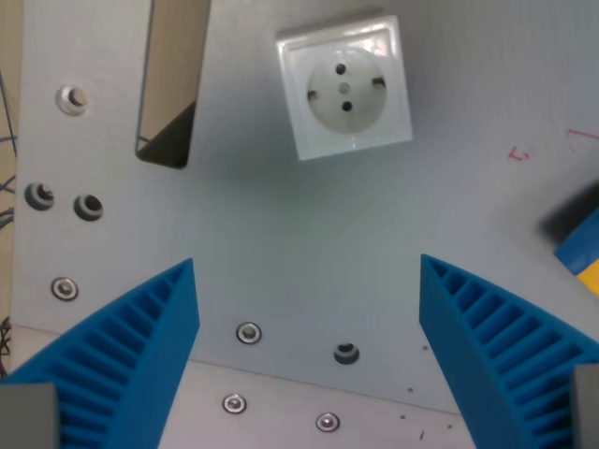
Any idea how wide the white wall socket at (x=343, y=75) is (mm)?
That'd be about 60mm.
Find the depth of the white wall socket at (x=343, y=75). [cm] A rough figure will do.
29cm.
